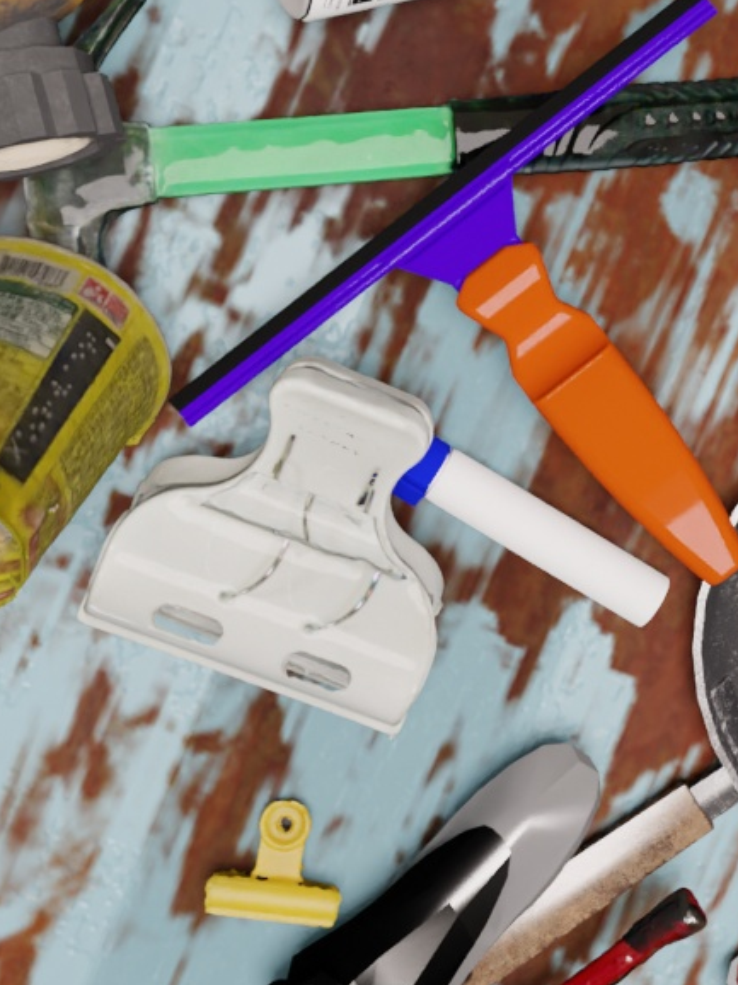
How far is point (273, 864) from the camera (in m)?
0.596
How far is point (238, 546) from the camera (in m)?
0.511
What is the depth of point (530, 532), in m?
0.615
